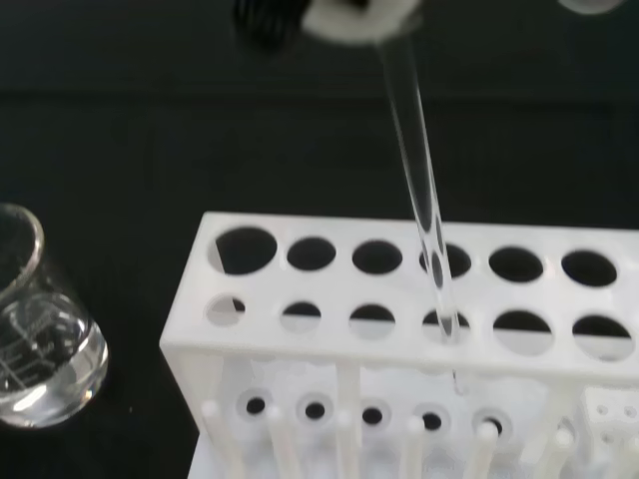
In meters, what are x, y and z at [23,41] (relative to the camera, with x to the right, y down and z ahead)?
(-0.274, -0.183, 0.565)

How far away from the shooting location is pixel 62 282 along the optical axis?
0.288 meters

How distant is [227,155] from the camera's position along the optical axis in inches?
17.39

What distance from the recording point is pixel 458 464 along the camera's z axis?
0.921 ft

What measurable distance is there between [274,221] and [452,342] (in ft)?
0.320

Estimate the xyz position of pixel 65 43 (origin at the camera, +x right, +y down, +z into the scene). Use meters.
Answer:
(-0.232, -0.178, 0.557)

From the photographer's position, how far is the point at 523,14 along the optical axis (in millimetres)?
536

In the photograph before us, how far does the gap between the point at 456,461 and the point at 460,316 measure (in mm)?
83

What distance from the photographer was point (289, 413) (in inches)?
11.97

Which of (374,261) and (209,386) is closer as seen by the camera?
(209,386)

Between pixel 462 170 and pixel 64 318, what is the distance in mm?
264

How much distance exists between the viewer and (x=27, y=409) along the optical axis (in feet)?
0.975

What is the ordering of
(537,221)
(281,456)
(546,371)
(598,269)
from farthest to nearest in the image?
(537,221)
(598,269)
(281,456)
(546,371)

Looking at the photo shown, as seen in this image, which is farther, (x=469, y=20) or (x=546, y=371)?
(x=469, y=20)

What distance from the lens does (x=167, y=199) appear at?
1.366ft

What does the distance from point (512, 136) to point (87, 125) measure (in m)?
0.320

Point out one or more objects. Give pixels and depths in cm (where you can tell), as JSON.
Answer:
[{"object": "glass rod", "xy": [419, 191]}, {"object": "white test tube rack", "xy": [399, 340], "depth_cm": 22.9}]

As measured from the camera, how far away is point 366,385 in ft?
1.017
